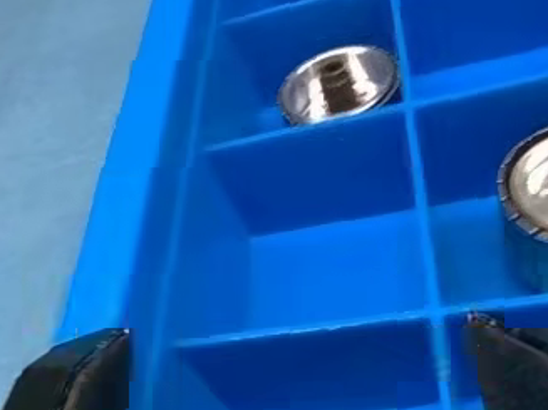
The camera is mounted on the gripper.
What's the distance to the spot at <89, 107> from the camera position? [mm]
The spot at <89, 107> sits about 284 millimeters away.
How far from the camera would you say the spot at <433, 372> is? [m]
The depth is 0.131 meters.
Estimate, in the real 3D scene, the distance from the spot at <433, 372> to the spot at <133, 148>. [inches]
roughly 3.2 inches
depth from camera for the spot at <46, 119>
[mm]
288 millimeters or so.
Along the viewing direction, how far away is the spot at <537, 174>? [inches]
The camera is 5.8 inches from the spot at <537, 174>.
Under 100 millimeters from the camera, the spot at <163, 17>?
No.
